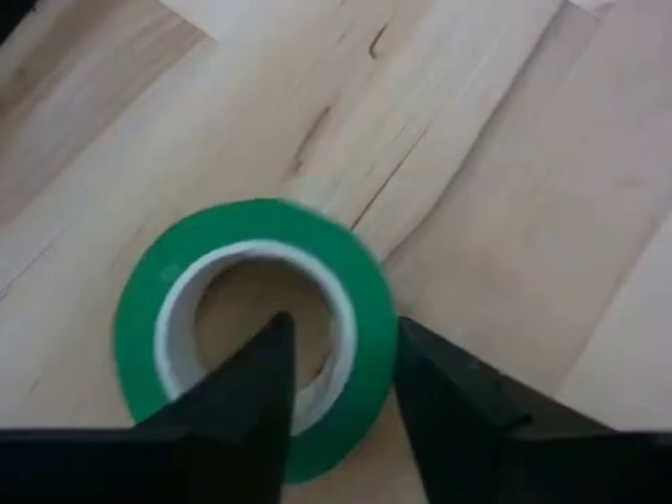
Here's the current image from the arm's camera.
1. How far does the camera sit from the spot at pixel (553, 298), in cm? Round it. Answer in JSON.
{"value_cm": 13}
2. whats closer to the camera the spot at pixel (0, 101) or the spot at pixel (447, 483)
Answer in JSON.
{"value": "spot at pixel (447, 483)"}
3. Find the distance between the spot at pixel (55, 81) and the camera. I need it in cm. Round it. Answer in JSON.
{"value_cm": 14}
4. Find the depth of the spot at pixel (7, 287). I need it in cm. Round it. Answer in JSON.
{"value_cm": 13}
